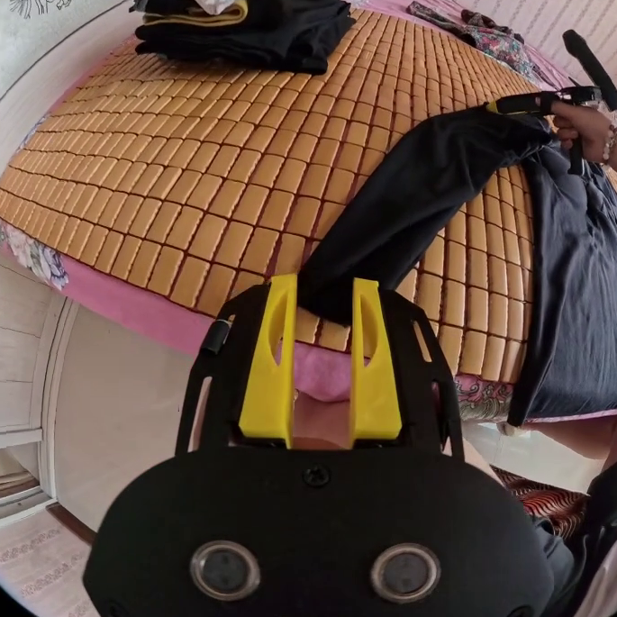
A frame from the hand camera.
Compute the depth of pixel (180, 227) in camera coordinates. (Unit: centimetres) 22.2 centimetres
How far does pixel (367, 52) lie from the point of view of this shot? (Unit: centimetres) 31.4 centimetres
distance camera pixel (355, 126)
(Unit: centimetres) 25.6 centimetres
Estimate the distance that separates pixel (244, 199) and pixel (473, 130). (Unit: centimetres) 34.0 centimetres
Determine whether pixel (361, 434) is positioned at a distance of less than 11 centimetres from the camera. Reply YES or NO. YES
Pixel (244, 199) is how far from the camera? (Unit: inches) 9.1 inches
